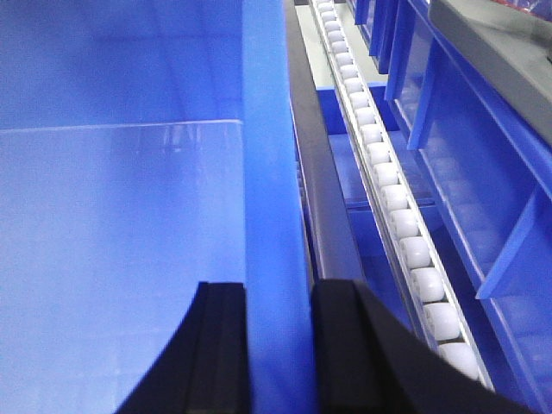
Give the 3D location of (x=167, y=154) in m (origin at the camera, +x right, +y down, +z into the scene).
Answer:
(-0.074, -0.027, 0.291)

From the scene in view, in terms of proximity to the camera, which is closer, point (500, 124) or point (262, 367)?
point (262, 367)

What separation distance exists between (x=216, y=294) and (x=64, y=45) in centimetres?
23.5

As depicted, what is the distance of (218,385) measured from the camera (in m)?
0.07

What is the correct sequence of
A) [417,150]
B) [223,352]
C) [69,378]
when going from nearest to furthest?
1. [223,352]
2. [69,378]
3. [417,150]

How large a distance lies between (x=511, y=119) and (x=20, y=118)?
1.067 ft

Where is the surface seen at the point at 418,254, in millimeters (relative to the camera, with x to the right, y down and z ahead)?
(140, 58, 421)

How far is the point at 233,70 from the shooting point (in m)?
0.28

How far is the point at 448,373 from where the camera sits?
72mm

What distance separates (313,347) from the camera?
97mm

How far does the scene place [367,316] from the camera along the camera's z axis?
0.300ft

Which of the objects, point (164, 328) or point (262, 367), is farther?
point (164, 328)

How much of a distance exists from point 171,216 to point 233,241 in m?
0.05

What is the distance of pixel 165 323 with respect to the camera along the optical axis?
9.96 inches

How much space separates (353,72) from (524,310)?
43.3 cm

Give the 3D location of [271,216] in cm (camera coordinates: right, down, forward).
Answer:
(-0.1, 0.6, 11.5)

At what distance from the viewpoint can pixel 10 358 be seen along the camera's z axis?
247 millimetres

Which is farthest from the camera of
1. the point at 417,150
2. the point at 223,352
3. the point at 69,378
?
the point at 417,150

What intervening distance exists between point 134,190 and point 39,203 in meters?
0.07

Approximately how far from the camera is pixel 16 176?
306 mm

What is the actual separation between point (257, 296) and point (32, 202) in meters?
0.25

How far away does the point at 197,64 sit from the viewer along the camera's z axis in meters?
0.25

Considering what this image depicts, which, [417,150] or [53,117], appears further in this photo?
[417,150]
